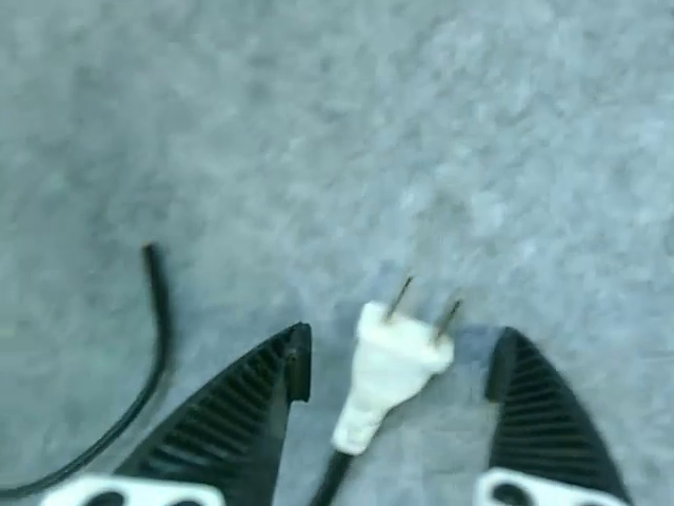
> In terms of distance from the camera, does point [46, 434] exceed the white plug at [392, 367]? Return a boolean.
True
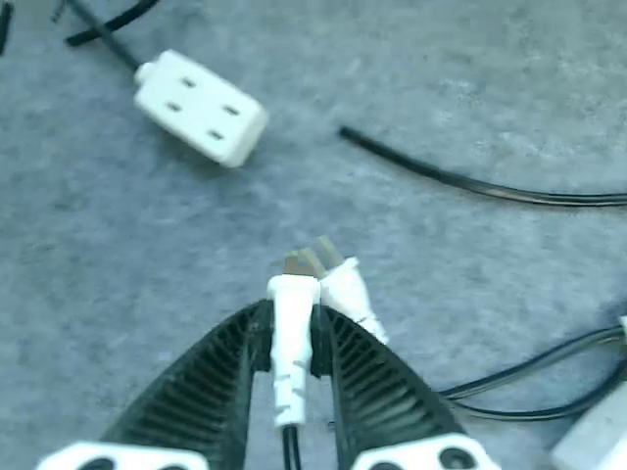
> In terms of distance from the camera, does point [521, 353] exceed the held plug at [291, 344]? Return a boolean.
True
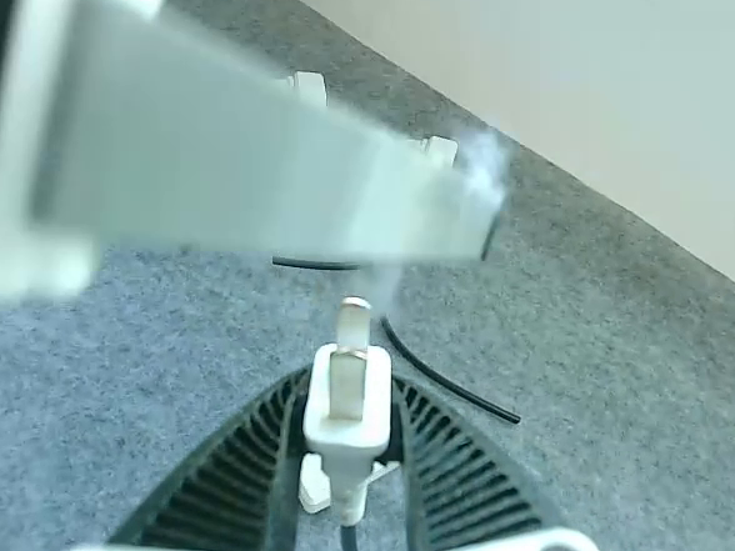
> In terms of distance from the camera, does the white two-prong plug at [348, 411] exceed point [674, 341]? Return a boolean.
False
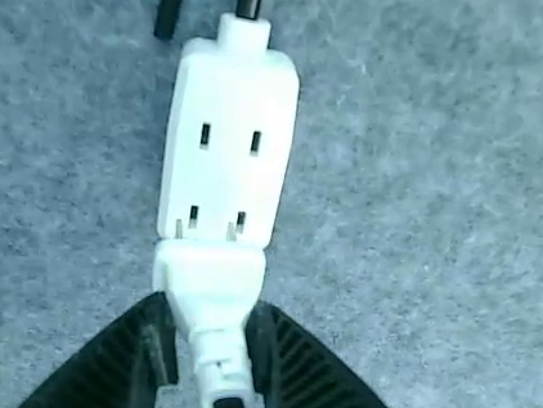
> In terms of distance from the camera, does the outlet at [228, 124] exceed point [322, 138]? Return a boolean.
False
